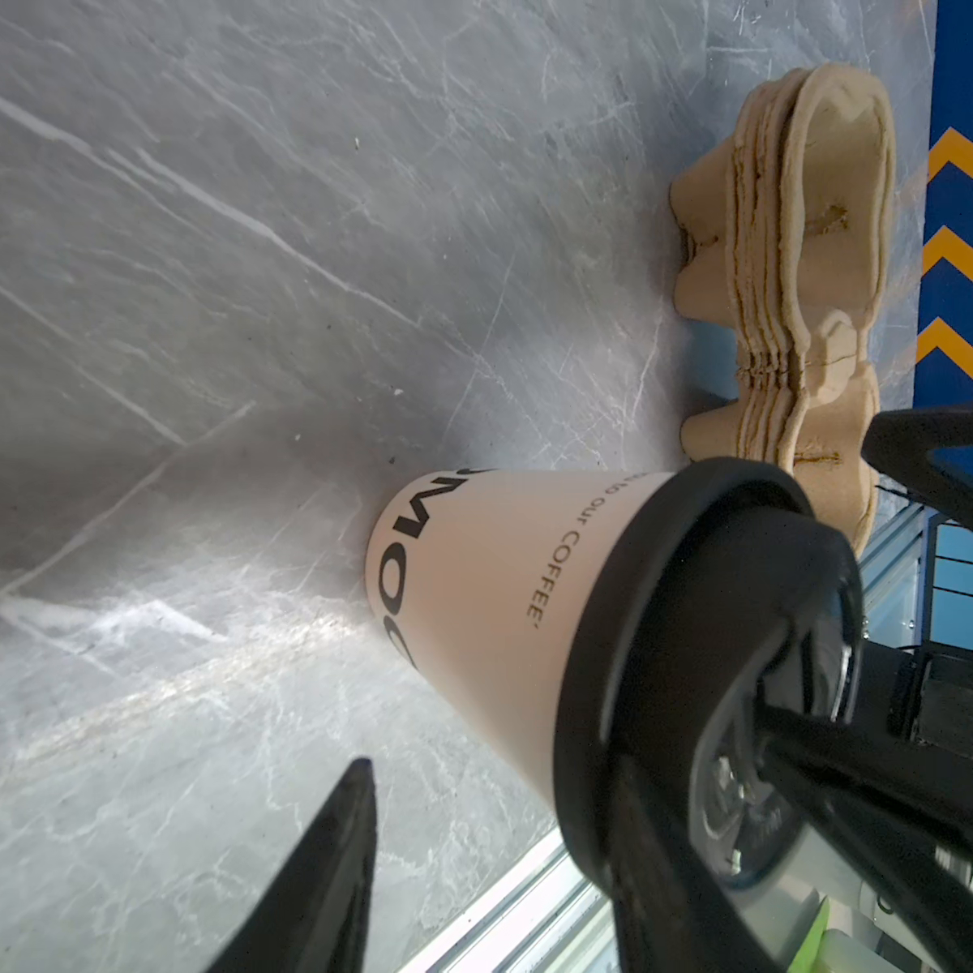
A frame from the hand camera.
How far left or right, up or down, and forward or back must the fingertips move to reach the whitish paper cup seen at <491, 606> in mm? Count left and down and forward as positive.
Answer: 1, -12, 31
